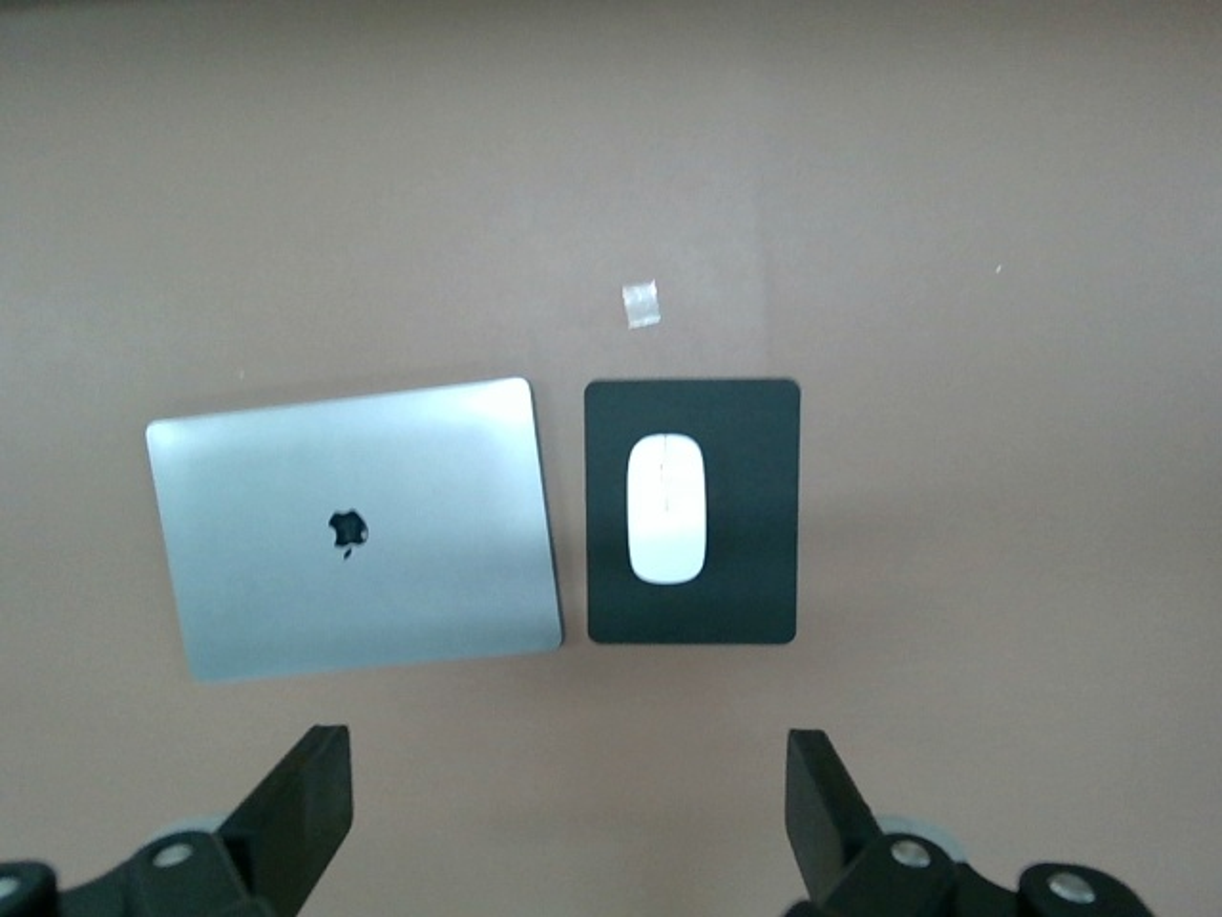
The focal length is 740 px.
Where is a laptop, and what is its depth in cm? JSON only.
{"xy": [346, 533], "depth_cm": 57.7}
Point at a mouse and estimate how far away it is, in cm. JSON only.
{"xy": [669, 514], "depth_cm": 56.4}
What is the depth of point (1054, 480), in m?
0.565
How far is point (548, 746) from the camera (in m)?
0.604
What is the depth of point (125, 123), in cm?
55.9
